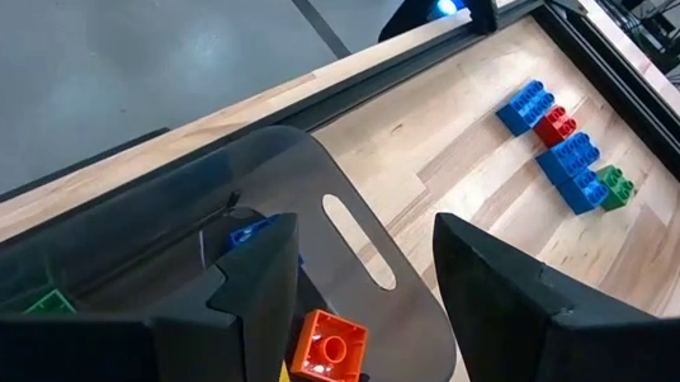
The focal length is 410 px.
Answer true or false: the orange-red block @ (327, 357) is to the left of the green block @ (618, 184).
true
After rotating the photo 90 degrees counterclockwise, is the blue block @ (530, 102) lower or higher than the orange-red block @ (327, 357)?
higher
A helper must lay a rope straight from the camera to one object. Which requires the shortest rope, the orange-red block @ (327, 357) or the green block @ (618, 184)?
the orange-red block
